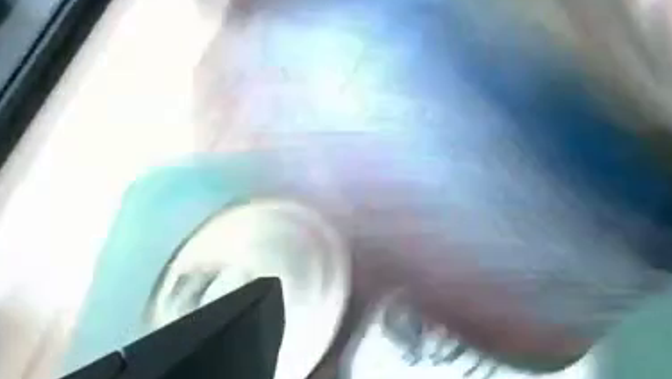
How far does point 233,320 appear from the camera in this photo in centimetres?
8.9

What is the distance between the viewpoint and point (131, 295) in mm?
327

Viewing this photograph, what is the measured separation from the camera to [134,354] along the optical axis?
0.259 ft

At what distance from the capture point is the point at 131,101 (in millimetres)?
410

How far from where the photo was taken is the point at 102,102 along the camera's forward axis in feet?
1.385

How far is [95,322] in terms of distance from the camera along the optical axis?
329 mm

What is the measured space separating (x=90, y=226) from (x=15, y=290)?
0.056 m

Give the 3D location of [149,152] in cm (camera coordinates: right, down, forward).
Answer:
(-11.2, -2.2, 37.7)

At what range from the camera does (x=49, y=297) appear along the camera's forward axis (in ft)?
1.158

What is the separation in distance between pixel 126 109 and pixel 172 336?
0.350 meters

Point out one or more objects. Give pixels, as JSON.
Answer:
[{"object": "blurred grey-blue can", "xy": [474, 134]}]

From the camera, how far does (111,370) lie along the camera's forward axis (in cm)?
7.4

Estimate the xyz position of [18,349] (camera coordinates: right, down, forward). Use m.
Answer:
(-0.170, 0.087, 0.343)
